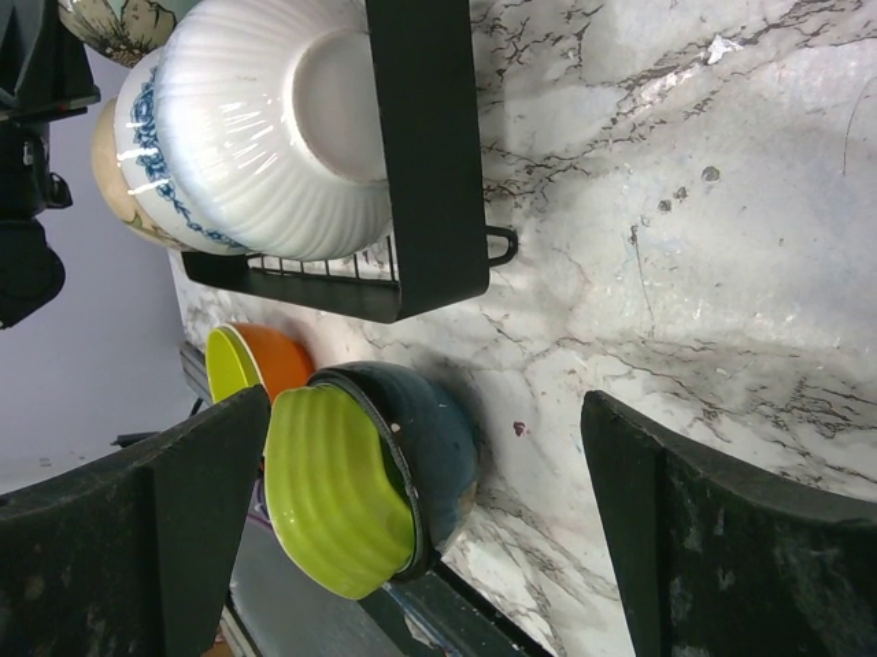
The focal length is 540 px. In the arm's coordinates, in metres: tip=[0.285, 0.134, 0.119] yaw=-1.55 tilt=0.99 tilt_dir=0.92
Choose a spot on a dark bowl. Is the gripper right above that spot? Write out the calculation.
Dark bowl: pixel (428, 431)
Spot straight below the gripper: (635, 321)
Offset right in the picture ≈ -0.078 m
Offset up in the picture ≈ -0.064 m
Picture right, in the arm's axes = (cos(yaw), sin(yaw)) = (cos(-1.55), sin(-1.55)) = (0.021, -1.000)
Picture up, in the arm's axes = (-sin(yaw), cos(yaw)) = (1.000, 0.021)
Move = offset right · picture right + offset up · picture up = -0.078 · (0.021, -1.000) + (-0.064) · (1.000, 0.021) = (-0.066, 0.077) m
Goal = tip + move = (0.285, 0.134) + (-0.066, 0.077) = (0.219, 0.211) m
Length of the move = √((-0.066)² + 0.077²) = 0.101 m
Lined up (within 0.02 m)? 0.101 ≥ 0.02, so no
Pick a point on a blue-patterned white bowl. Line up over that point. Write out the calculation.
Blue-patterned white bowl: pixel (154, 185)
Spot straight below the gripper: (635, 321)
Offset right in the picture ≈ -0.200 m
Offset up in the picture ≈ 0.053 m
Picture right, in the arm's axes = (cos(yaw), sin(yaw)) = (cos(-1.55), sin(-1.55)) = (0.021, -1.000)
Picture up, in the arm's axes = (-sin(yaw), cos(yaw)) = (1.000, 0.021)
Move = offset right · picture right + offset up · picture up = -0.200 · (0.021, -1.000) + 0.053 · (1.000, 0.021) = (0.049, 0.201) m
Goal = tip + move = (0.285, 0.134) + (0.049, 0.201) = (0.334, 0.335) m
Length of the move = √(0.049² + 0.201²) = 0.207 m
Lined up to begin with (within 0.02 m)? 0.207 ≥ 0.02, so no
